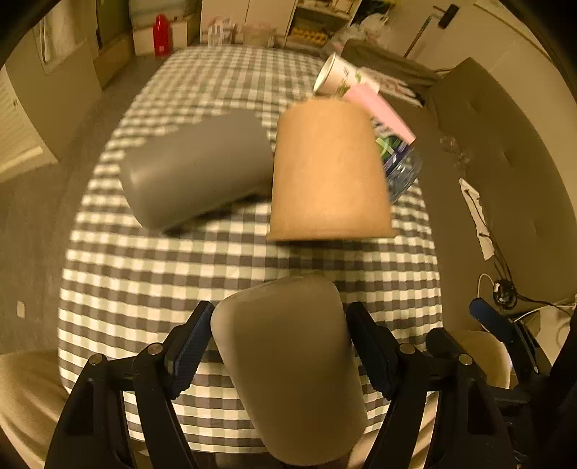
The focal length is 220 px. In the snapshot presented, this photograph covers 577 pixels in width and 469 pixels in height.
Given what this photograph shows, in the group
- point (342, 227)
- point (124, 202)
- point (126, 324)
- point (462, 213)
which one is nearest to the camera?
point (342, 227)

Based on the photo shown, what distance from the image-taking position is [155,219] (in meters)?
0.13

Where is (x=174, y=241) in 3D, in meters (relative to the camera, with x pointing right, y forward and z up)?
(-0.086, 0.167, 0.005)

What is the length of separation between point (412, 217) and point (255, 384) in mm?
237

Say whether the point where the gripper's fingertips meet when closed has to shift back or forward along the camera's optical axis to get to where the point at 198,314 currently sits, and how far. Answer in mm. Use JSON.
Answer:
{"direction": "back", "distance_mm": 34}

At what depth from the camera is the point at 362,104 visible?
205 mm

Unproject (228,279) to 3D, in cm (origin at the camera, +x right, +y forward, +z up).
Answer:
(-4.0, 16.7, -2.5)

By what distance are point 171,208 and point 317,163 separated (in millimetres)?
96

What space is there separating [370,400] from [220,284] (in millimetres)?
168

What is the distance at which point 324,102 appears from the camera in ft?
0.37

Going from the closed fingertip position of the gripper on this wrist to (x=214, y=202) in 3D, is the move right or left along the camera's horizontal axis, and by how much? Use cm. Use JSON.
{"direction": "left", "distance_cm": 4.7}

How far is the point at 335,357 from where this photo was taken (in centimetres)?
8.8

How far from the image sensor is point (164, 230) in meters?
0.17

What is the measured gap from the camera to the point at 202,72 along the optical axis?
248 mm

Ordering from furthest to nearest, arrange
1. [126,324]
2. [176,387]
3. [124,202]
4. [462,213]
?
1. [462,213]
2. [124,202]
3. [126,324]
4. [176,387]

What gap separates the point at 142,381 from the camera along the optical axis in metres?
0.05

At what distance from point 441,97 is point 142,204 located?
51.24 inches

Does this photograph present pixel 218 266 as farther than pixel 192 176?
Yes

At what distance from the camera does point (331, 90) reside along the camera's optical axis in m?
0.25

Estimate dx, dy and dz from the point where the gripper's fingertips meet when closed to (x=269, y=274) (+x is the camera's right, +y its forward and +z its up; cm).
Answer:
(-0.8, 4.4, 1.3)

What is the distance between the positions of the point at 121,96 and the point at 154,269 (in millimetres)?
1322

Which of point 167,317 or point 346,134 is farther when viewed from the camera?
point 167,317

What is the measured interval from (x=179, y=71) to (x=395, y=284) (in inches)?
16.48

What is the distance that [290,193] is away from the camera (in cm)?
12.2

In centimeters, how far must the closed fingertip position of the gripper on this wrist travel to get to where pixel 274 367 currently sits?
5.0

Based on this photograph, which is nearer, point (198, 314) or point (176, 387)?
point (176, 387)

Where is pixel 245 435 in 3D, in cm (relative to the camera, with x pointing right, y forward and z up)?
(-2.7, 12.5, -14.7)
